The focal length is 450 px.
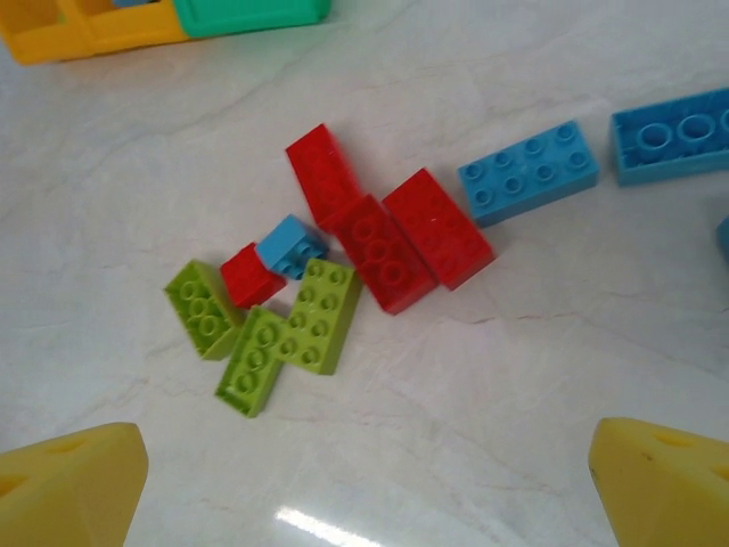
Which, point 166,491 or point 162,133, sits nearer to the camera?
point 166,491

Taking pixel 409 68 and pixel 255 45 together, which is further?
pixel 255 45

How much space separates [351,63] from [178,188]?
6.62 inches

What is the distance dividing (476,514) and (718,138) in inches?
8.22

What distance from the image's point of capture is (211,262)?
12.93 inches

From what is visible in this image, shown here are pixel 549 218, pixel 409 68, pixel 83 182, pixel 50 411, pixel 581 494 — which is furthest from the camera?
pixel 83 182

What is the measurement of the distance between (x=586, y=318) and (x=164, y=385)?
0.28 meters

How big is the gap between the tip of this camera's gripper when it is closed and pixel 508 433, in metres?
0.16

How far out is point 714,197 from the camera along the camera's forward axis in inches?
8.26

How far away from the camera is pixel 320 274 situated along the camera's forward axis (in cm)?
26.4

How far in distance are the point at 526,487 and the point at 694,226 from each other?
5.83 inches

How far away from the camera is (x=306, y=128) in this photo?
32.1 cm

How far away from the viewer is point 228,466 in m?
0.28

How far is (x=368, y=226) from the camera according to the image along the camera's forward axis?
26.0 cm

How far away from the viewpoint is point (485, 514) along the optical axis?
0.22 metres

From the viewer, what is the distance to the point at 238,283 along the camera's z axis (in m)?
0.29

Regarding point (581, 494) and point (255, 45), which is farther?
point (255, 45)

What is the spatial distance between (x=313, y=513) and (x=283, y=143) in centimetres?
24.6

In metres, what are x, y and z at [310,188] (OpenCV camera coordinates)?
(-0.030, -0.054, 0.279)

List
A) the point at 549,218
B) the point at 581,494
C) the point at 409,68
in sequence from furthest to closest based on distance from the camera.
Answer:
the point at 409,68 > the point at 549,218 > the point at 581,494

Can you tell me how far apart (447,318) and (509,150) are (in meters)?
0.10

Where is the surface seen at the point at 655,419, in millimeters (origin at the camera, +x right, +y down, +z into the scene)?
(134, 65, 200)

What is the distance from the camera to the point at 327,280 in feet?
0.85

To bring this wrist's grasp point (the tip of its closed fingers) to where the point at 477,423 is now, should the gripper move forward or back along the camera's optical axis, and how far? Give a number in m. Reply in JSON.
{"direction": "forward", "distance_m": 0.137}

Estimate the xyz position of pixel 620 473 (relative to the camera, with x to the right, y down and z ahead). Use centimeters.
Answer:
(4.9, 3.7, 8.4)

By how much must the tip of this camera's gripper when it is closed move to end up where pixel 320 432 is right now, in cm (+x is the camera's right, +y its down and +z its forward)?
(-2.4, 5.8, 17.1)

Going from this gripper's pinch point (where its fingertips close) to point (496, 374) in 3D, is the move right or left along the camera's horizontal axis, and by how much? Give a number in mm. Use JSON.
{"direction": "right", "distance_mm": 69}
